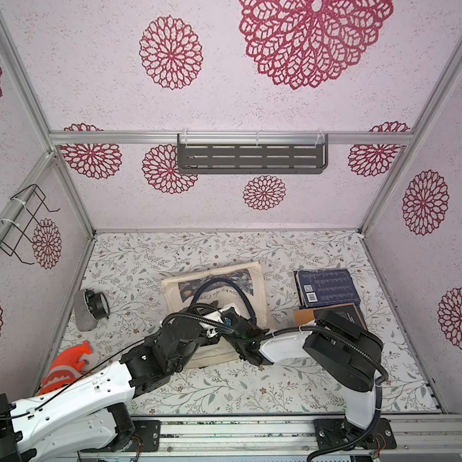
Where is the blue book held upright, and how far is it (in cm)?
(314, 286), 99.6 cm
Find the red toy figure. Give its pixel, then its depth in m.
(67, 366), 0.799 m
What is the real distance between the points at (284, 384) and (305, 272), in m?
0.381
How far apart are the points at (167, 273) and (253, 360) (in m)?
0.512
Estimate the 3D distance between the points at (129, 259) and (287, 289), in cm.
61.7
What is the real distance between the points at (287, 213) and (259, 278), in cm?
43.0
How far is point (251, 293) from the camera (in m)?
0.844
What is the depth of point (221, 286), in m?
0.813
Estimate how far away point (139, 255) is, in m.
1.155
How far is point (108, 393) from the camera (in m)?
0.489
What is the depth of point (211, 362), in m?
0.874
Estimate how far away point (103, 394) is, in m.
0.486
